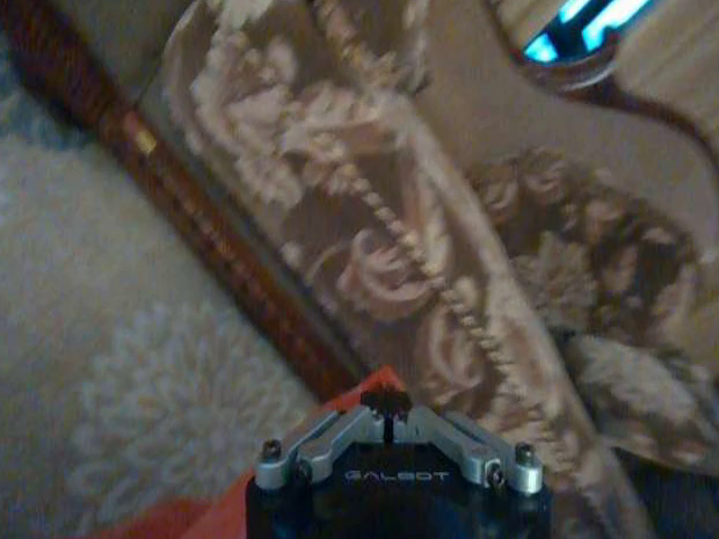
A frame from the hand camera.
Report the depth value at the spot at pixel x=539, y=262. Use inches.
Somewhere near 45.8 inches.
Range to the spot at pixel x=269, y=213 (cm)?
Estimated at 57.8 centimeters.
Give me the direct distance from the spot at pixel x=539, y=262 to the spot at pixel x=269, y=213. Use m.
Roughly 0.913 meters in a straight line.
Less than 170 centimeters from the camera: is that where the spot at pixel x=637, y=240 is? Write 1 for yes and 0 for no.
1
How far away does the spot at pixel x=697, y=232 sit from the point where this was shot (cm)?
Its depth is about 145.2 centimeters.
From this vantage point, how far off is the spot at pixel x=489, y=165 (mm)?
About 1196 millimeters.
